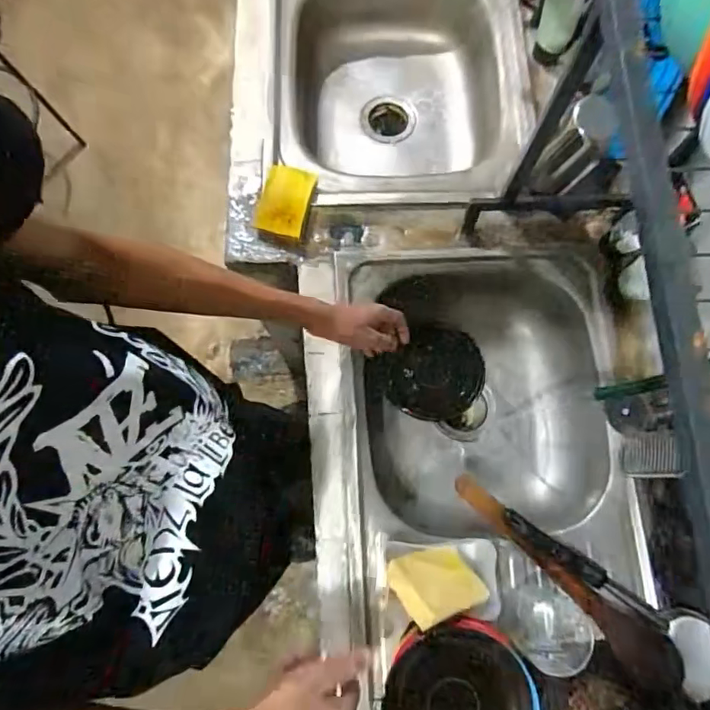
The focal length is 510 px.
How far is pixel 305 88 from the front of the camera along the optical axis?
43.69 inches

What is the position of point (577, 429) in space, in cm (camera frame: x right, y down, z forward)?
(35.2, 11.8, 81.3)

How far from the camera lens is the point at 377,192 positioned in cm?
80.9

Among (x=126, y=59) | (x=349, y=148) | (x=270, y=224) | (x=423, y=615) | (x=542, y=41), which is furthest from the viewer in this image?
(x=126, y=59)

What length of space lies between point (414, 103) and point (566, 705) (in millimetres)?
1005

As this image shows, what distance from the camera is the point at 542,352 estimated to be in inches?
32.87

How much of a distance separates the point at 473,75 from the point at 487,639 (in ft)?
3.083

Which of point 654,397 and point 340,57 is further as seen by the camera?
point 340,57

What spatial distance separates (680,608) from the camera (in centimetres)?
62.7

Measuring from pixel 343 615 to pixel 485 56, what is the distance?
960mm

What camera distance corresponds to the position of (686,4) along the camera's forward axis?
0.366 metres

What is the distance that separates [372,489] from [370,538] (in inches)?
2.49

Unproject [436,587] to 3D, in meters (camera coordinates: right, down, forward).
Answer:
(0.092, 0.265, 0.584)

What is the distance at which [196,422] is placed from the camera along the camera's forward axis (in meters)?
0.421

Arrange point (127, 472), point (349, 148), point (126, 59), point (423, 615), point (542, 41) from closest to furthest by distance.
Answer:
point (127, 472), point (423, 615), point (542, 41), point (349, 148), point (126, 59)

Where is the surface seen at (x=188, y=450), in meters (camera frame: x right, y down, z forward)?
(-0.138, 0.080, 0.427)

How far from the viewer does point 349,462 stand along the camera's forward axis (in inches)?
27.17

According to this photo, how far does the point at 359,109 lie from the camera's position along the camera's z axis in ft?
3.338

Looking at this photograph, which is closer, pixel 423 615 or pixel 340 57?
pixel 423 615

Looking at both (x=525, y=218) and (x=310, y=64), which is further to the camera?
(x=310, y=64)

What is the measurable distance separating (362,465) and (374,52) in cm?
84.9

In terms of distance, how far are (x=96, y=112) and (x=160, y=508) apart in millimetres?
1825

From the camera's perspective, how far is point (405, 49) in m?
1.035
